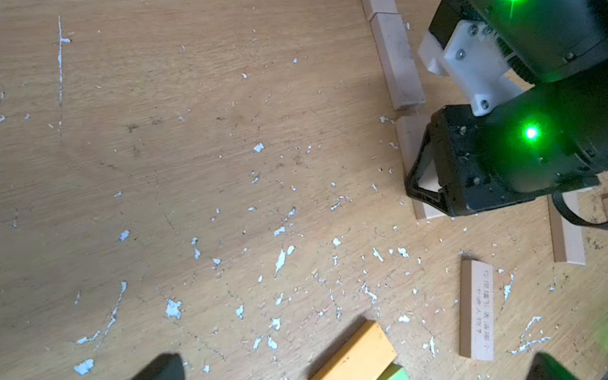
If you stretched a string from point [105, 145] straight to point [165, 283], how long would it be? No need to be exact. Tell me briefly.
Best guess: 4 inches.
Find the depth of point [428, 216]. No need to be exact. Tell me briefly.
Estimated at 12 inches.
How much farther from the camera is point [105, 145] than point [512, 117]? No need to be exact. Answer in a sentence.
That's about 3 inches.
